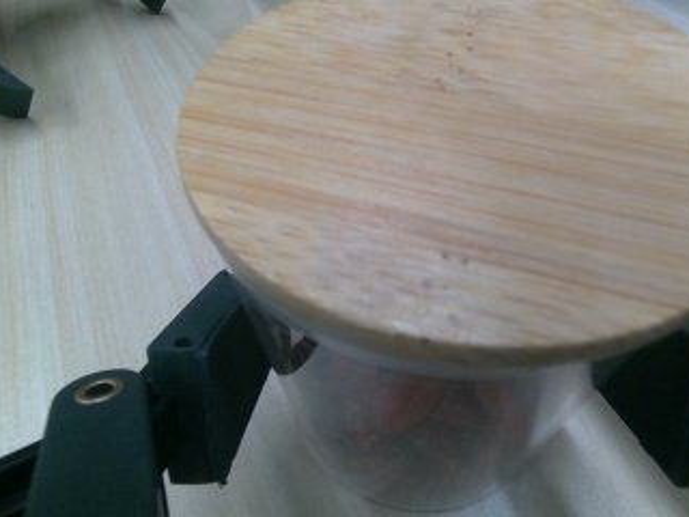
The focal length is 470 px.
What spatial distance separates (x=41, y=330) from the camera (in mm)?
146

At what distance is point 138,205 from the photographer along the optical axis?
0.176m

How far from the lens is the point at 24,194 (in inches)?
7.17

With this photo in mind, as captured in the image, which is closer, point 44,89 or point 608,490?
point 608,490

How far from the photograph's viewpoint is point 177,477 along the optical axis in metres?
0.073

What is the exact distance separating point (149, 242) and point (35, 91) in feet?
0.383

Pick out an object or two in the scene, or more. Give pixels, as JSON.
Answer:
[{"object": "round bamboo lid", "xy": [483, 173]}, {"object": "jar", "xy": [420, 421]}]

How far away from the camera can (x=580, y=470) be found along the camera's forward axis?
0.112 meters

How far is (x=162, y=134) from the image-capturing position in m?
0.200

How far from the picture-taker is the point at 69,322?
0.484 ft

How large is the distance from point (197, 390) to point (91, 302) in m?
0.101

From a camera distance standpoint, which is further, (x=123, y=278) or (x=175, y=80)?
(x=175, y=80)

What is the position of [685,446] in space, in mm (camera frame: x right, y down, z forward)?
(51, 28, 66)

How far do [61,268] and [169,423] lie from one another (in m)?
0.116

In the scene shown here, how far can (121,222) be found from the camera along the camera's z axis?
171 mm

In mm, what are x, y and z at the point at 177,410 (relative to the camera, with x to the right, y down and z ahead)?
(-24, 22, 69)

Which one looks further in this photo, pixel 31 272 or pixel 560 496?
pixel 31 272

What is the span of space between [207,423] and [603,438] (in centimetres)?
9.1
